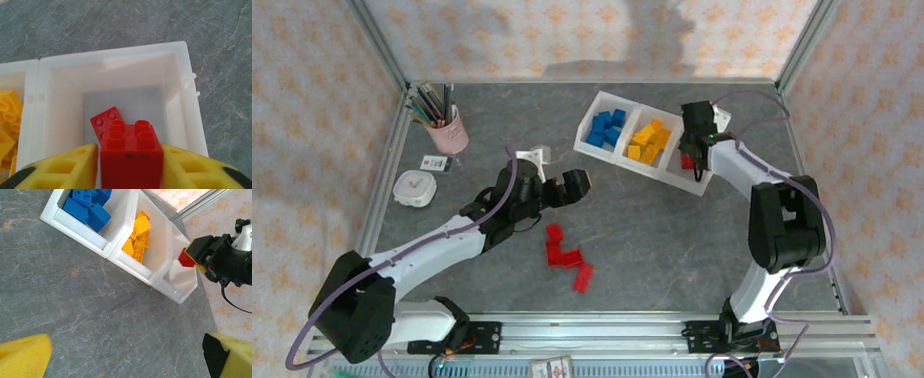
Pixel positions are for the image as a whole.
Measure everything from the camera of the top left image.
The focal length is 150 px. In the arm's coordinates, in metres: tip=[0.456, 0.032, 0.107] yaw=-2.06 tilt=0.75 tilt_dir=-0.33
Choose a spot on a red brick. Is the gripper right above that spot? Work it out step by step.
Red brick: pixel (132, 141)
Spot straight below the gripper: (128, 151)
Gap right in the picture ~ 0.005 m
Gap up in the picture ~ 0.006 m
Picture right, in the arm's axes = (cos(yaw), sin(yaw)) = (cos(-2.06), sin(-2.06)) = (-0.470, -0.883)
Picture up, in the arm's axes = (-sin(yaw), cos(yaw)) = (0.883, -0.470)
Move = gap right * picture right + gap up * picture up = 0.005 * (-0.470, -0.883) + 0.006 * (0.883, -0.470) = (0.003, -0.007) m
New position = tip + move = (0.456, 0.032) + (0.003, -0.007) = (0.459, 0.025) m
Distance to move = sqrt(0.003**2 + (-0.007)**2) = 0.008 m
Lined up (within 0.02 m)? 0.008 < 0.02, so yes
